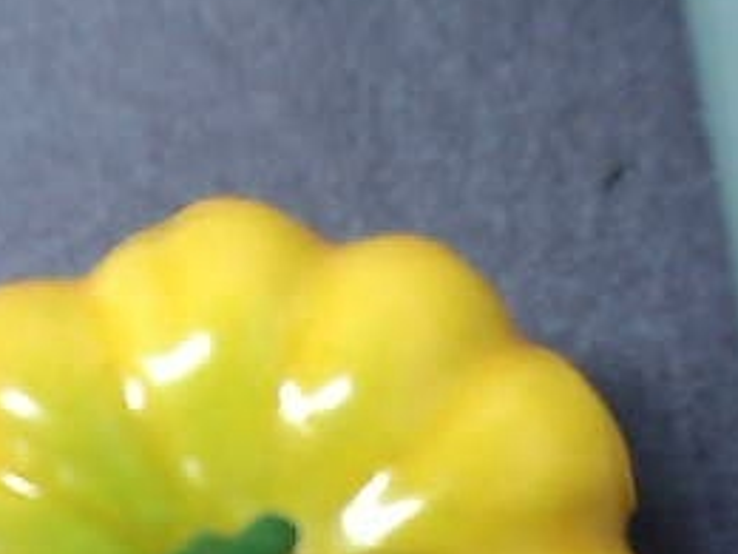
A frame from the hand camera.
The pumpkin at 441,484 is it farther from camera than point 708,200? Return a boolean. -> False
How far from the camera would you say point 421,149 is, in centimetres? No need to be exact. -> 18 cm
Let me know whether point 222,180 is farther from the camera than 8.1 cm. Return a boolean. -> True
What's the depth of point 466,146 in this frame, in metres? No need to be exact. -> 0.18 m
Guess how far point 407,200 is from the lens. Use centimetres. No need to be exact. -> 18 cm
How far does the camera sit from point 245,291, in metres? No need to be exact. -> 0.12 m
